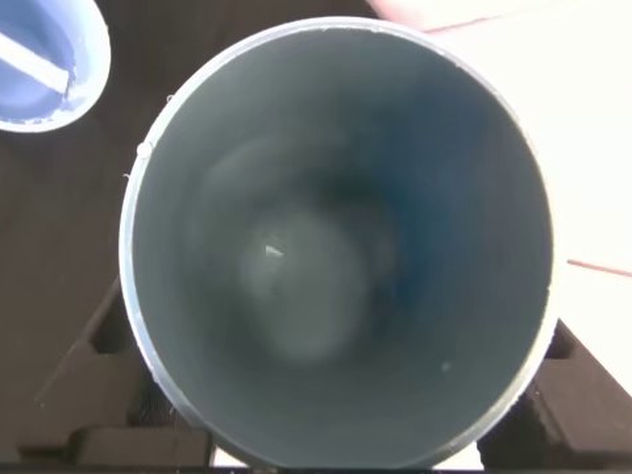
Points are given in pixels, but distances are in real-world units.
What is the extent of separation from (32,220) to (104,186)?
54 millimetres

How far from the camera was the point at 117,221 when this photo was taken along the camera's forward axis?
31.8 centimetres

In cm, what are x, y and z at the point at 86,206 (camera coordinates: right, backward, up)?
(-16.9, -30.2, 2.3)

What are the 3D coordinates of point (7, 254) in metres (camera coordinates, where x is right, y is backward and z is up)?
(-0.212, -0.276, -0.012)

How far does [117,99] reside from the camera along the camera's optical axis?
0.302m

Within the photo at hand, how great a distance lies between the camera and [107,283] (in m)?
0.322

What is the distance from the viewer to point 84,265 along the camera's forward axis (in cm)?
30.9

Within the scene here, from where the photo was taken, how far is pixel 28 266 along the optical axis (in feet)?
0.937

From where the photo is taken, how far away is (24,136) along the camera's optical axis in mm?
270

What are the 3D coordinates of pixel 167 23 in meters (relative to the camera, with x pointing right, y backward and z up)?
(-0.111, -0.314, 0.161)

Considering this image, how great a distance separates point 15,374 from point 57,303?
2.31 inches

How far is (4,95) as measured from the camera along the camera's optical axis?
247 millimetres

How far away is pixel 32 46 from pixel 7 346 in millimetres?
205

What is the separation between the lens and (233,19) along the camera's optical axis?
345 millimetres

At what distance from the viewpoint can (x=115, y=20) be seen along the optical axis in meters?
0.291

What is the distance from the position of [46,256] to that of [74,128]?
0.093 m

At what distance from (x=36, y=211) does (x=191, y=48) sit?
169mm
